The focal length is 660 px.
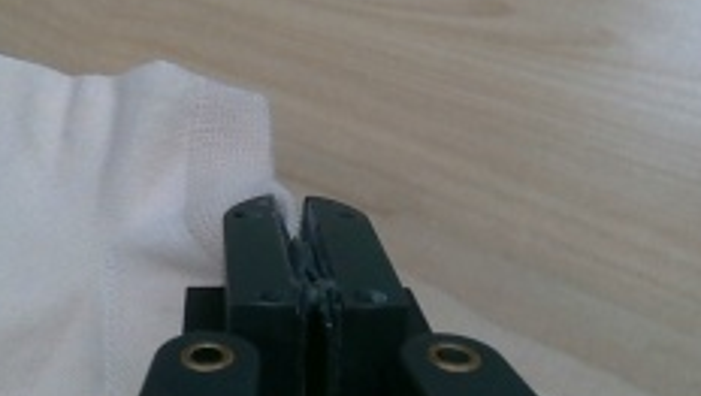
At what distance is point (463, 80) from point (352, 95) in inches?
1.45

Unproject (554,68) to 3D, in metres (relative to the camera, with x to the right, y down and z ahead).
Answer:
(0.065, -0.042, 0.230)

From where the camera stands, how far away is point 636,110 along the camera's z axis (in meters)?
0.221

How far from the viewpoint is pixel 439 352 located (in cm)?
7.4

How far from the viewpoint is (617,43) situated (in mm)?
235

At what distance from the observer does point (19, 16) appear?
0.823 feet

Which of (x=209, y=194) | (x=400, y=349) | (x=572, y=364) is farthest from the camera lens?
(x=572, y=364)

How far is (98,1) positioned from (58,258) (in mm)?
183

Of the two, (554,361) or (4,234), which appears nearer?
(4,234)

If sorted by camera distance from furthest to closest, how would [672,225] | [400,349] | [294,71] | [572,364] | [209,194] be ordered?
1. [294,71]
2. [672,225]
3. [572,364]
4. [209,194]
5. [400,349]

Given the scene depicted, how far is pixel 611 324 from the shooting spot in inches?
7.22

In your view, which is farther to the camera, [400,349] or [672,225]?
[672,225]

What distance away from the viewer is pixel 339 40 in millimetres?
239

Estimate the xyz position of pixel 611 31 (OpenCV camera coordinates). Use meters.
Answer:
(0.086, -0.055, 0.239)

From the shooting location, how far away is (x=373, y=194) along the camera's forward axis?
0.671 feet

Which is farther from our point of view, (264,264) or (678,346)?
(678,346)

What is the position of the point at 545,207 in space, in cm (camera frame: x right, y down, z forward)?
(5.5, 0.3, 20.2)

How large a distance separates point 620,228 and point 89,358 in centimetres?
15.5

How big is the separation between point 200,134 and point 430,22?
0.504 feet

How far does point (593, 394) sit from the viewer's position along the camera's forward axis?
0.570 ft

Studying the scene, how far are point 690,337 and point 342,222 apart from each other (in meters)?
0.129

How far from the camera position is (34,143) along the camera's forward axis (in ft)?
0.399

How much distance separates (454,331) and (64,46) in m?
0.176
